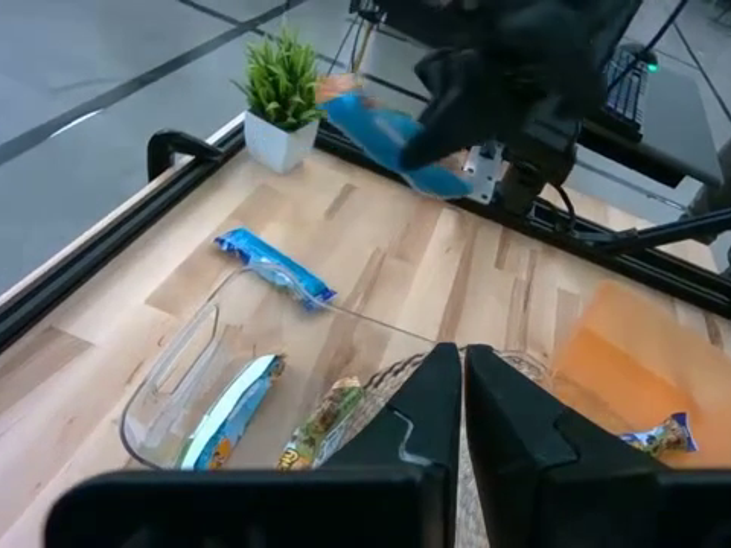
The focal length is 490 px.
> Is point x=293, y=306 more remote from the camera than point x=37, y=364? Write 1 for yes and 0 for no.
1
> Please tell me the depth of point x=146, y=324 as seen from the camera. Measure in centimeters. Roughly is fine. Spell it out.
forty-five centimetres
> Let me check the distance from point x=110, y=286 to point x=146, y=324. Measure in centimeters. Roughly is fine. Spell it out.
five centimetres
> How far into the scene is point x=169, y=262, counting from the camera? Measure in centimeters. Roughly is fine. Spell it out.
fifty centimetres
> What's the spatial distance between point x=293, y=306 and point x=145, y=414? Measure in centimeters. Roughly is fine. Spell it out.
sixteen centimetres
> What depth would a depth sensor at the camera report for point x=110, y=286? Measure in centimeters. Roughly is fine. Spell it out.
forty-seven centimetres
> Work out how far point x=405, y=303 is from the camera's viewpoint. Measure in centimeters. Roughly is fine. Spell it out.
fifty-three centimetres
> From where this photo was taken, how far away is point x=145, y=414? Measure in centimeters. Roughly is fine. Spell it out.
thirty-nine centimetres
